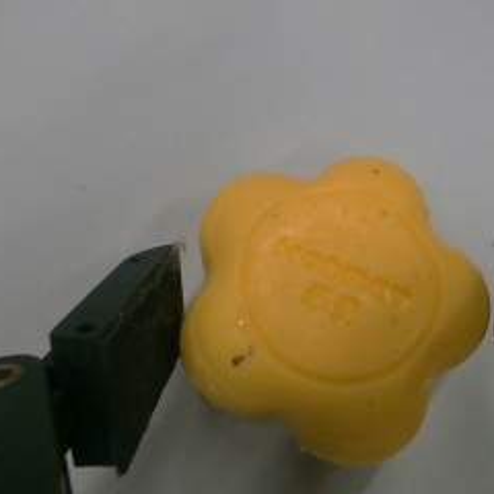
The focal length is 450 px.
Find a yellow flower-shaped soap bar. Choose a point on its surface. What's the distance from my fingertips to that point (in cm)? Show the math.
Where the fingertips would meet: at (330, 276), depth ≈ 11.4 cm
Yellow flower-shaped soap bar: at (338, 311), depth ≈ 7.3 cm
Ahead = object depth - fingertip depth = 7.3 - 11.4 = -4.1 cm
Right of the fingertips ≈ -0.2 cm
Down from the fingertips ≈ 0.3 cm
Total distance = sqrt(ahead^2 + right^2 + down^2) = sqrt((-4.1)^2 + (-0.2)^2 + 0.3^2) = 4.1 cm
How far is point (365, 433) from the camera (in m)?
0.072
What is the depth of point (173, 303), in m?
0.088
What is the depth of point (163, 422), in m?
0.114
